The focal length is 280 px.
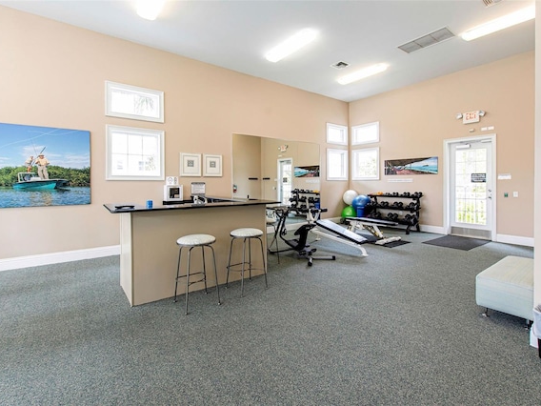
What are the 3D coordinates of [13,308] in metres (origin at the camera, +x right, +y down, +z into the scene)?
(-2.76, 1.13, 3.05)

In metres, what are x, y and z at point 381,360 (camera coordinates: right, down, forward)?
(0.84, 1.19, 2.08)

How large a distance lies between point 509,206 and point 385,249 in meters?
3.02

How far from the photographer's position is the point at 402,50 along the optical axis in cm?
553

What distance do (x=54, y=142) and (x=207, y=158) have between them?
2.63 m

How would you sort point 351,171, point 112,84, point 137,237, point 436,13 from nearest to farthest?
point 137,237
point 436,13
point 112,84
point 351,171

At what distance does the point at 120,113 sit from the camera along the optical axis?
202 inches

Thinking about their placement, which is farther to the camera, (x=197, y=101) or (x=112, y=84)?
(x=197, y=101)

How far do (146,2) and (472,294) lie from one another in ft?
18.9

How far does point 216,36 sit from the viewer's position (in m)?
5.02

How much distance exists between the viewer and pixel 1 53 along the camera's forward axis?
4.23m

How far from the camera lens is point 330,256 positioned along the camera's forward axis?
4954mm

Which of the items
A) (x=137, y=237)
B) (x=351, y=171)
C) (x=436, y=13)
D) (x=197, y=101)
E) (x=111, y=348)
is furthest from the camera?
(x=351, y=171)

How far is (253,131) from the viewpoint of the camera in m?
6.91

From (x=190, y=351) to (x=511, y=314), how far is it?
285 centimetres

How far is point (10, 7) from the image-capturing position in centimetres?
425

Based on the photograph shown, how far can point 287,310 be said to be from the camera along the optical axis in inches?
116

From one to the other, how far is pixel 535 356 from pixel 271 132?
628cm

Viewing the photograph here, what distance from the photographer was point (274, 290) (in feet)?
11.4

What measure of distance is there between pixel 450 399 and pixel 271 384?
3.66ft

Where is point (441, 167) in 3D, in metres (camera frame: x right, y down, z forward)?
(4.31, -0.90, 6.91)

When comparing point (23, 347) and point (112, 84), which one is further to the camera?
point (112, 84)
